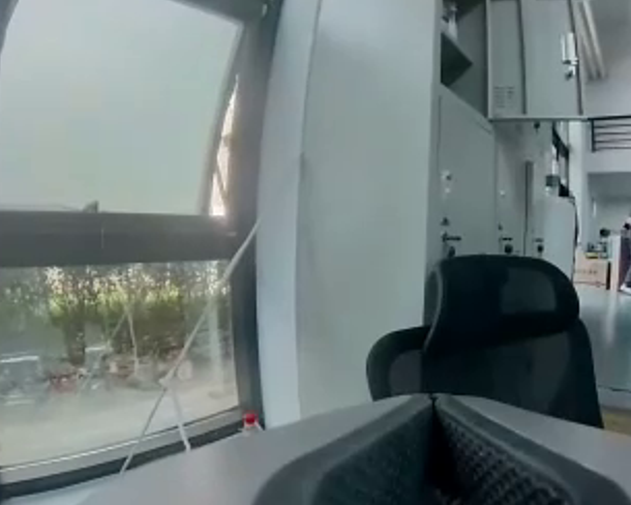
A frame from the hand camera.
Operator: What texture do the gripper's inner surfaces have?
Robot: The visible inner surface has a bumpy, grid-like texture.
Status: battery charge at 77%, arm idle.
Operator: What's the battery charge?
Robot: The battery charge is 77%.
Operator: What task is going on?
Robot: No clear task is visible; the gripper is just facing an empty chair by a window.
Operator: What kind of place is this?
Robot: An indoor office or workspace.
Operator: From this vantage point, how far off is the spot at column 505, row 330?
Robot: ~49.9cm
